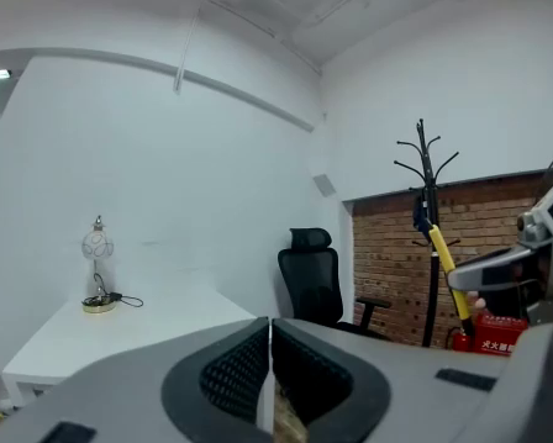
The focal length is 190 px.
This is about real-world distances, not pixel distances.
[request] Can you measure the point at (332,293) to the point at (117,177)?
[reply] Roughly 1565 millimetres in a straight line.
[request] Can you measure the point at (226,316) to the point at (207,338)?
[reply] 735 millimetres or so.
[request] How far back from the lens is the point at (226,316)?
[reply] Roughly 700 millimetres.
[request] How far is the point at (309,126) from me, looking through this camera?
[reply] Close to 1736 millimetres.
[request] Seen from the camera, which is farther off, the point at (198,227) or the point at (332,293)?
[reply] The point at (332,293) is the farther one.
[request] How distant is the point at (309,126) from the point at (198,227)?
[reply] I get 1438 millimetres.
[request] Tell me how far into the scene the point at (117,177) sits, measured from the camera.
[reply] Maybe 783 millimetres.
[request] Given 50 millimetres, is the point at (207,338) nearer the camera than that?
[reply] no
